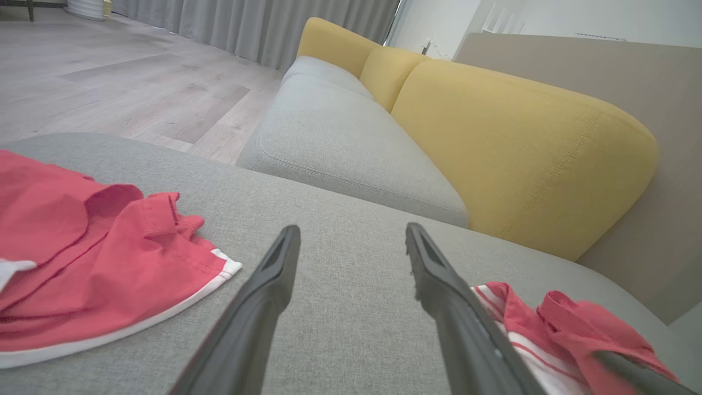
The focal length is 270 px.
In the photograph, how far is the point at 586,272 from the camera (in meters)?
0.54

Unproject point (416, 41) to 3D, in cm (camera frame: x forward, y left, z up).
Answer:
(228.2, -56.2, 145.1)

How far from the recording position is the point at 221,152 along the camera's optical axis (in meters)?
1.12

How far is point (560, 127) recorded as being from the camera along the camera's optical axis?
1.863 ft

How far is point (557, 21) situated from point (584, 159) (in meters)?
1.27

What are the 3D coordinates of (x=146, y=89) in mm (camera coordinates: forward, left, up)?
(1371, 1076, 635)

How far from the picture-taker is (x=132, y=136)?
97.7 cm

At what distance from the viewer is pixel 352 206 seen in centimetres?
38.7

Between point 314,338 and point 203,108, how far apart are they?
1.60 m

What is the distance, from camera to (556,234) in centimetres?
63.9

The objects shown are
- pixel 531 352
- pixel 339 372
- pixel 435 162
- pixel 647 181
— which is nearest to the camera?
pixel 339 372

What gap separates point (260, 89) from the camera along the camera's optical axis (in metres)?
2.21

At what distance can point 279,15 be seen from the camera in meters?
2.96

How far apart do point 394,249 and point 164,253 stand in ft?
0.74

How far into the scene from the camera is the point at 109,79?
1308mm

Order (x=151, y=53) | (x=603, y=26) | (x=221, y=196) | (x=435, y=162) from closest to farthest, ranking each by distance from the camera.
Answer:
(x=221, y=196)
(x=435, y=162)
(x=603, y=26)
(x=151, y=53)

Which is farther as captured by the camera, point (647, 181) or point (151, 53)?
point (151, 53)

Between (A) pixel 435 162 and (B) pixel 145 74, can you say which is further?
(B) pixel 145 74

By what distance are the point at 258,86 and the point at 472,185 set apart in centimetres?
211.2

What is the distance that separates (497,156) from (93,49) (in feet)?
7.73

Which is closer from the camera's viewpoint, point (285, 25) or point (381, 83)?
point (381, 83)

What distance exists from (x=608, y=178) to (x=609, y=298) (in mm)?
275

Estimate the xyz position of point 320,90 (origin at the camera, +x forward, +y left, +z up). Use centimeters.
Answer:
(104.5, 12.2, 46.5)
